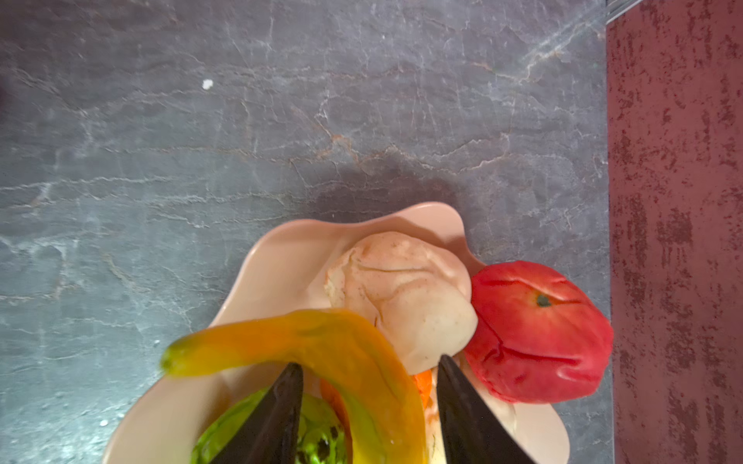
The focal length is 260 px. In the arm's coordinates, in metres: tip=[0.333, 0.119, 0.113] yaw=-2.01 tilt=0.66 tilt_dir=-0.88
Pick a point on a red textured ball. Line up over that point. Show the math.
Red textured ball: pixel (539, 333)
Where the gripper would land: (318, 315)
Error right in the picture ≈ 0.085 m
Error up in the picture ≈ 0.007 m, after correcting for the viewing angle (in raw pixels, the point is below the landing spot)
Picture right, in the arm's axes = (cos(yaw), sin(yaw)) = (cos(-2.01), sin(-2.01)) = (-0.425, -0.905)
Picture up, in the arm's axes = (-sin(yaw), cos(yaw)) = (0.905, -0.425)
Move = error right · picture right + error up · picture up = 0.085 · (-0.425, -0.905) + 0.007 · (0.905, -0.425) = (-0.030, -0.080) m
Target = tip + move = (0.333, 0.119) + (-0.030, -0.080) = (0.303, 0.039) m
Length of the move = √((-0.030)² + (-0.080)²) = 0.085 m
Lined up already (within 0.02 m)? 0.085 ≥ 0.02, so no
